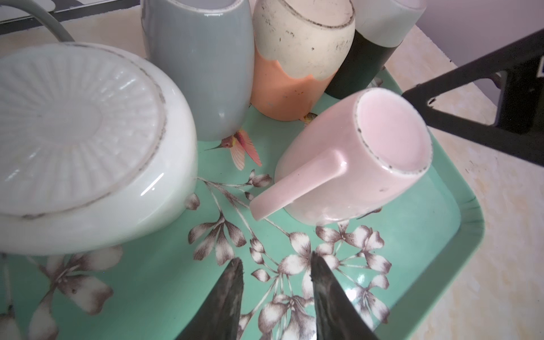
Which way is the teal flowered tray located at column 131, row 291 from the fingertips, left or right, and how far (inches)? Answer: Left: 3.9 in.
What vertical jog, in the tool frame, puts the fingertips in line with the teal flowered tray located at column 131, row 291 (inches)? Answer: Down: 1.8 in.
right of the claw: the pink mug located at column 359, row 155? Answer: Yes.
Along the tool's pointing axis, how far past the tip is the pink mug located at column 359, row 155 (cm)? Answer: Approximately 2.8 cm.
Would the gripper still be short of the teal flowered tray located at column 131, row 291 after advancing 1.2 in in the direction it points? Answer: No.
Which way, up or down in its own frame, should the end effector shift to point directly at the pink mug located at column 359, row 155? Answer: Up.
